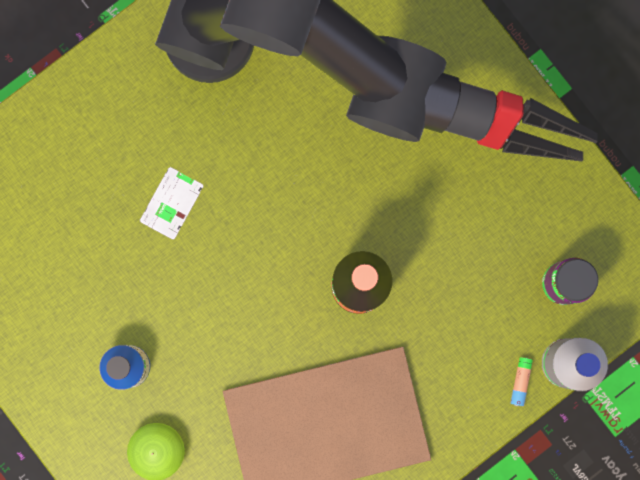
Does the width of the bottle at pixel x=575, y=363 exceed 14 cm? Answer yes or no.
No

Please tell me the depth of the box as seen from the camera. Report lengths in cm. Number only.
211

